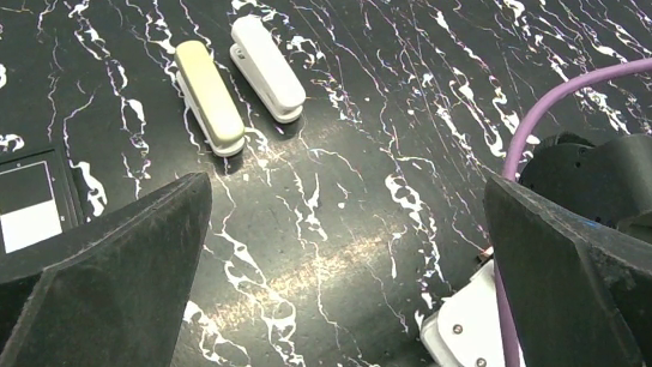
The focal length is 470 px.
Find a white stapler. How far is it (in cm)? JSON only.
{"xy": [257, 55], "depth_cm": 44.3}
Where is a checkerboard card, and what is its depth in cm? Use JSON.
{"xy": [24, 208], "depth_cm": 35.0}
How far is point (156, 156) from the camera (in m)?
0.417
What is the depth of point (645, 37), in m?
0.676
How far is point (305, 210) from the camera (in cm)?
42.3
